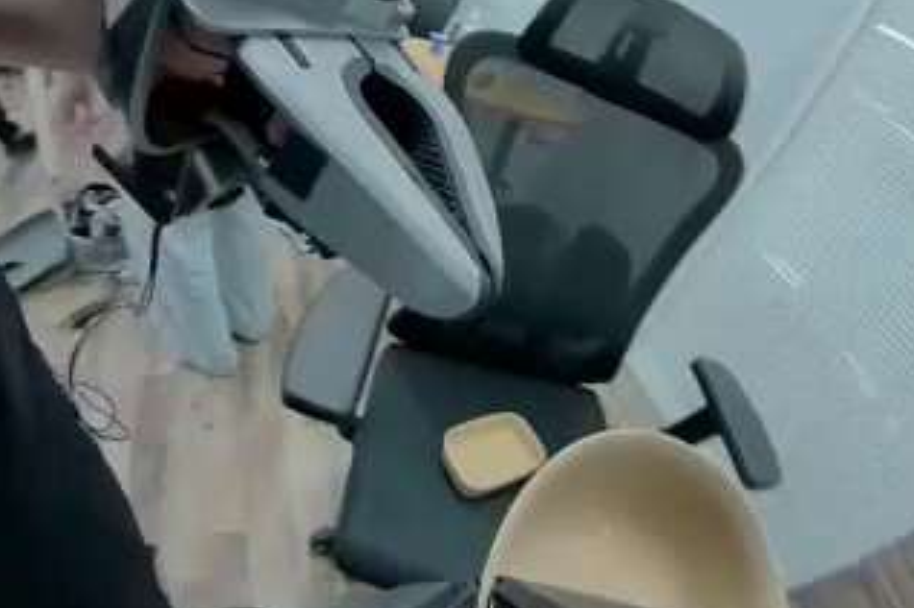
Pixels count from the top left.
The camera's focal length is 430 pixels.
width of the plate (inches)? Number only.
4.9
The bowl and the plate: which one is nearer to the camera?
bowl
